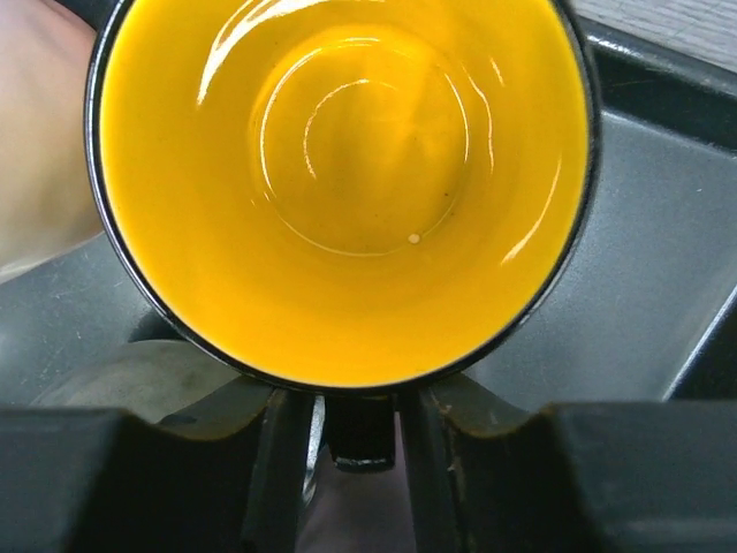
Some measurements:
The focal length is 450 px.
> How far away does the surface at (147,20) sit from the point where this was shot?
8.3 cm.
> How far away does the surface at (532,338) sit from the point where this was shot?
17.7 cm.
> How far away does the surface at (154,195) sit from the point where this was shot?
9.2 cm.
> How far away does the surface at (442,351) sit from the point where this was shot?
8.9 cm.
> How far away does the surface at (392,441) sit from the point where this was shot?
11.3 cm.
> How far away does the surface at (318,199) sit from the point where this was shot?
12.6 cm.
